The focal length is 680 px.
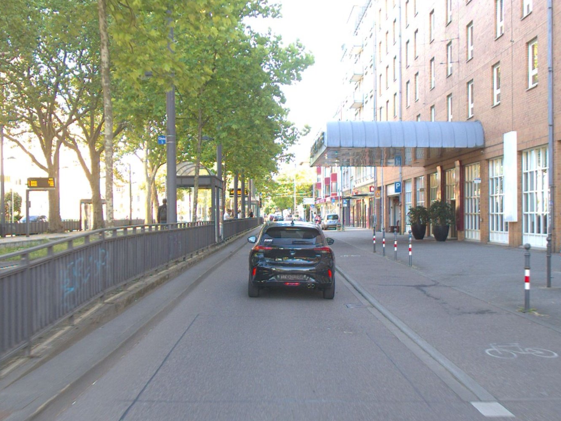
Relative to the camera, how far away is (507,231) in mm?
29694

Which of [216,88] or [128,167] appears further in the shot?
[128,167]

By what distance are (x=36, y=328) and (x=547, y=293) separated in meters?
9.60

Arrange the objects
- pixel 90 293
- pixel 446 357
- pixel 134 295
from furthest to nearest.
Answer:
pixel 134 295, pixel 90 293, pixel 446 357

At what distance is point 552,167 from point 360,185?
5002 cm

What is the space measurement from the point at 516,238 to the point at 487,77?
773 cm

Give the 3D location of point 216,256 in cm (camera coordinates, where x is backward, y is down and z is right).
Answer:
(-2302, 148, -215)

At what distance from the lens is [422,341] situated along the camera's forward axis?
8622 mm

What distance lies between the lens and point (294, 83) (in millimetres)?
22650

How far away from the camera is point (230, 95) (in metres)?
24.6

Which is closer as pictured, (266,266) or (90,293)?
(90,293)

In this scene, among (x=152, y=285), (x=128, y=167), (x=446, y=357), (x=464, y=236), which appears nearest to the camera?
(x=446, y=357)

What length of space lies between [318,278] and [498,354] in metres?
5.15

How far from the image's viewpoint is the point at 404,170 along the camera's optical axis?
1992 inches

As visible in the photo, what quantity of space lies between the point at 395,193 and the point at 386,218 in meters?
3.81

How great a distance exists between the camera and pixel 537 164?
86.6ft

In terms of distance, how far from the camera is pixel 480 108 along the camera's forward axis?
3250 cm

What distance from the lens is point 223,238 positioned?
96.1 feet

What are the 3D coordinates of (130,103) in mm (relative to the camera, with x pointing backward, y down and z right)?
(-22196, -3288, -4838)

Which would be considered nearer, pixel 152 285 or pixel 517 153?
pixel 152 285

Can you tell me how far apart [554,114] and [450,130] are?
8094mm

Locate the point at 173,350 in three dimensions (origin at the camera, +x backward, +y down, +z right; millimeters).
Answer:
(-7982, 1551, -1246)

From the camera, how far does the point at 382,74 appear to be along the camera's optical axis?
60131 millimetres
